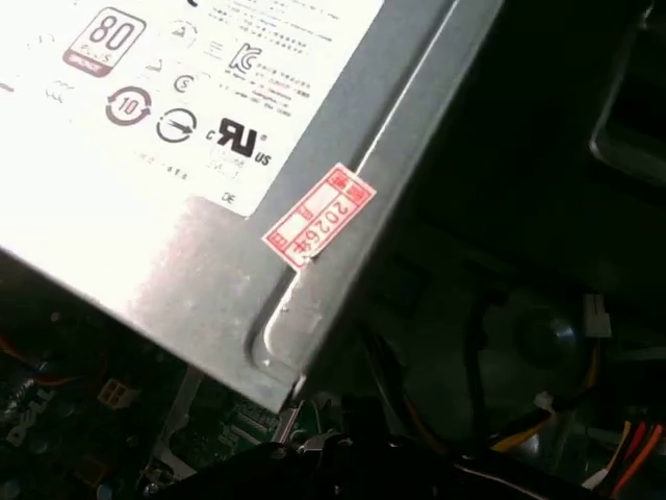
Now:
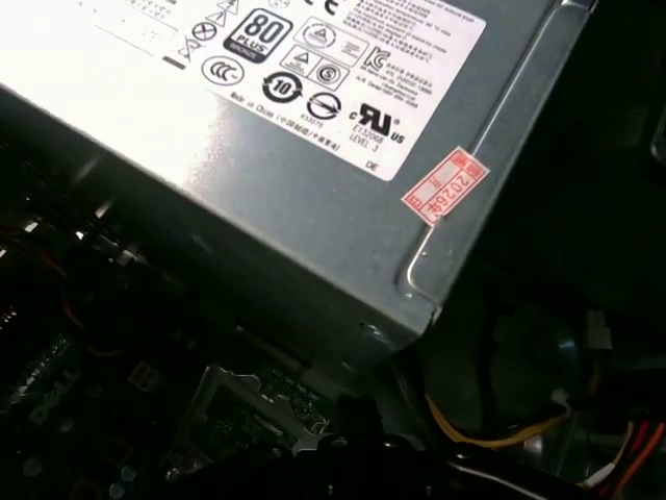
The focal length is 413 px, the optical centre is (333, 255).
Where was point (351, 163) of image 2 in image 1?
[203, 196]
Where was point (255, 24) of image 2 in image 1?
[102, 28]
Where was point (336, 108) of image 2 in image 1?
[191, 127]
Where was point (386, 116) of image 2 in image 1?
[251, 131]
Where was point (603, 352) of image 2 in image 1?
[602, 341]
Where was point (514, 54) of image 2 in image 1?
[418, 36]
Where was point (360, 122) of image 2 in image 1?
[218, 142]
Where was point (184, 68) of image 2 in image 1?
[13, 91]
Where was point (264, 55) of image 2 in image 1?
[110, 67]
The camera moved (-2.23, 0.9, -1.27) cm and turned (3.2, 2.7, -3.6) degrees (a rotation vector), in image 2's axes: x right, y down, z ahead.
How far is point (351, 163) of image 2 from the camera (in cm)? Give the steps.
In image 1: (203, 196)
Lens distortion: small
Corrected for the turn = (203, 196) rotated by (-3.2, -2.7, 3.6) degrees = (186, 210)
Disparity in x = 186 − 351 = -165 px
Pixels from centre = 186 − 333 = -147 px
Depth = (focal length × move right − pixels from centre × move ahead) ÷ disparity = (413 × (-2.23) − (-147) × (-1.27)) ÷ (-165) = (-920.99 − 186.69) ÷ (-165) = -1107.68 ÷ (-165) = 6.7 cm
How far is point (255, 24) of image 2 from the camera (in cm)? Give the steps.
In image 1: (102, 28)
Lens distortion: small
Corrected for the turn = (102, 28) rotated by (-3.2, -2.7, 3.6) degrees = (97, 37)
Disparity in x = 97 − 255 = -158 px
Pixels from centre = 97 − 333 = -236 px
Depth = (focal length × move right − pixels from centre × move ahead) ÷ disparity = (413 × (-2.23) − (-236) × (-1.27)) ÷ (-158) = (-920.99 − 299.72) ÷ (-158) = -1220.71 ÷ (-158) = 7.7 cm
